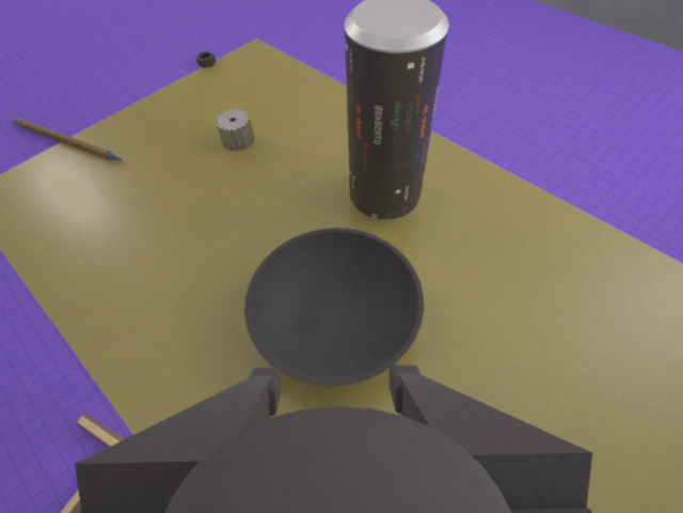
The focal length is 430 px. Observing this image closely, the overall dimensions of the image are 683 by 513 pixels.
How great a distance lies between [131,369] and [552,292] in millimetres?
264

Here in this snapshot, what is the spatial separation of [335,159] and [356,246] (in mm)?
107

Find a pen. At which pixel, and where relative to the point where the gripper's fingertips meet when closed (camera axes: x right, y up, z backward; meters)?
(65, 139), offset (-0.235, 0.145, -0.211)

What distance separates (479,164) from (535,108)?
9.3cm

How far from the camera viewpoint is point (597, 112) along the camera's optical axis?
375 millimetres

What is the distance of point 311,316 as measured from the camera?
0.266 metres

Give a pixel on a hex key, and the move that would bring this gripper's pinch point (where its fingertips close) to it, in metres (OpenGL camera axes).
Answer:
(99,436), offset (-0.126, -0.051, -0.070)

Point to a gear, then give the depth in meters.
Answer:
(235, 129), 0.345 meters

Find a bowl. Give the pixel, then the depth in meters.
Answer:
(334, 307), 0.269 meters

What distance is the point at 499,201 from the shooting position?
1.049 ft

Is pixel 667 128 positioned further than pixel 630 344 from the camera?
Yes

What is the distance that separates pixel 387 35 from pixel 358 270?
137 millimetres

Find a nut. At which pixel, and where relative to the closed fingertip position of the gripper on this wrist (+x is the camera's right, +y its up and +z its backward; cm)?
(206, 59), offset (-13.3, 24.2, -27.2)

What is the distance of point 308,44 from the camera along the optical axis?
0.457m

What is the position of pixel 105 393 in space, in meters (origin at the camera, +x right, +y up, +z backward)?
(-0.136, -0.079, -0.247)

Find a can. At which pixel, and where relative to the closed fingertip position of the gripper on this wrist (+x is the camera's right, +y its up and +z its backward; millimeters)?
(391,100), offset (29, 127, -69)

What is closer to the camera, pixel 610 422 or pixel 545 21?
pixel 610 422

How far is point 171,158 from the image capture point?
360mm

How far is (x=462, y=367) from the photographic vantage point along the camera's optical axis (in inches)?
9.78

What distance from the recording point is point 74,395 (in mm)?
248

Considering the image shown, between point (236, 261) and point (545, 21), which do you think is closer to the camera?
point (236, 261)

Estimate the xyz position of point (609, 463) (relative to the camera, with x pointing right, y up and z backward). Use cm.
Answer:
(13.6, -10.5, -21.7)

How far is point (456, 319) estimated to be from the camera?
266mm
